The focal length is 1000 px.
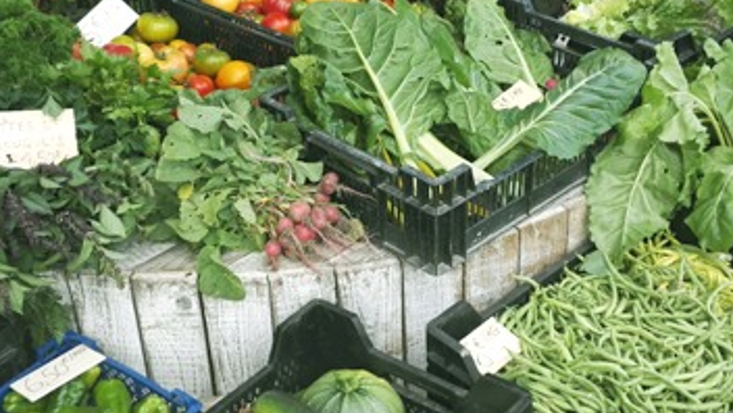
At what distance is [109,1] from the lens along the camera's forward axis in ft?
12.0

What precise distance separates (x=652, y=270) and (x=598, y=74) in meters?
0.60

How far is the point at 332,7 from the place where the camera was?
299 centimetres

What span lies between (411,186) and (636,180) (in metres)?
0.76

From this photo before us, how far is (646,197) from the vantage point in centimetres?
293

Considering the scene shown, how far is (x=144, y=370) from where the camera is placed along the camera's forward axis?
298 centimetres

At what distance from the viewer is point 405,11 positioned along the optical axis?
3030 millimetres

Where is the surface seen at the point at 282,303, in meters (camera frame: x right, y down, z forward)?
(-0.23, 0.27, 2.76)

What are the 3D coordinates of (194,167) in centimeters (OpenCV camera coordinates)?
(-47, -10, 275)

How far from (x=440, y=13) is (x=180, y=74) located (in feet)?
3.41

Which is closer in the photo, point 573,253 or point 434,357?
point 434,357

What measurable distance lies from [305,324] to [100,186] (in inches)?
25.6

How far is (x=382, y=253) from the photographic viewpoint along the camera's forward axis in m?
2.78

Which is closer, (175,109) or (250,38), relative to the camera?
(175,109)

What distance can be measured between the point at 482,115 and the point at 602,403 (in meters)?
0.86

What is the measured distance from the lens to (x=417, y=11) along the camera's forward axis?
3.30 m

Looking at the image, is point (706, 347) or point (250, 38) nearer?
point (706, 347)

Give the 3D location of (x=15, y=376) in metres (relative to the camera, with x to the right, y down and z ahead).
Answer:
(-0.98, 0.48, 2.86)

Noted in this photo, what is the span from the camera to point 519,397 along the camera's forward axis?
2.26m

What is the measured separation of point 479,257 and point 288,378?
640 millimetres

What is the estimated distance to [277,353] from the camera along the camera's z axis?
8.53 ft
